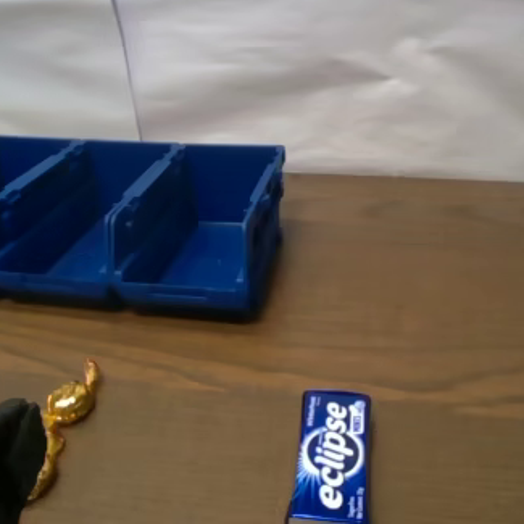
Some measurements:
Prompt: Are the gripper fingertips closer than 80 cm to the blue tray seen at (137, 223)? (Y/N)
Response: Y

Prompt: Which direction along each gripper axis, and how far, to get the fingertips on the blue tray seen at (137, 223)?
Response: left by 12.6 cm, then down by 10.3 cm, then forward by 27.8 cm

